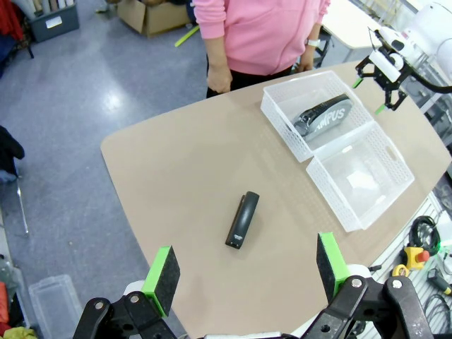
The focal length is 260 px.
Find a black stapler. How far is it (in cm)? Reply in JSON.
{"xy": [241, 218], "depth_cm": 51.1}
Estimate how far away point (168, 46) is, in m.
2.054
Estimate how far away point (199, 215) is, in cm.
54.1
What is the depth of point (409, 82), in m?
2.724
